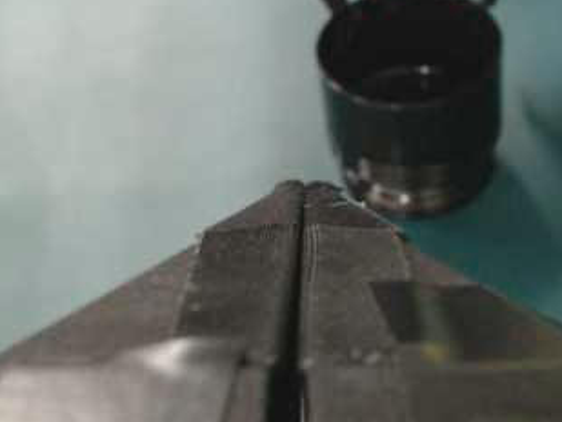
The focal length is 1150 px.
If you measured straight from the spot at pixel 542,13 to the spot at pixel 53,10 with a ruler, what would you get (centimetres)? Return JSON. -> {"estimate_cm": 25.2}
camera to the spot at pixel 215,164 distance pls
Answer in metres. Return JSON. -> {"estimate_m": 0.501}
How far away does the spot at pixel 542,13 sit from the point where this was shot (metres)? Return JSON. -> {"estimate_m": 0.543}
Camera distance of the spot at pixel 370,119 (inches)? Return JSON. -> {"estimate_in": 16.2}
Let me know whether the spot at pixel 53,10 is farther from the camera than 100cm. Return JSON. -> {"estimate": false}
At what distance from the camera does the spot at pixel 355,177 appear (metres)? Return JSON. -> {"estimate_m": 0.447}
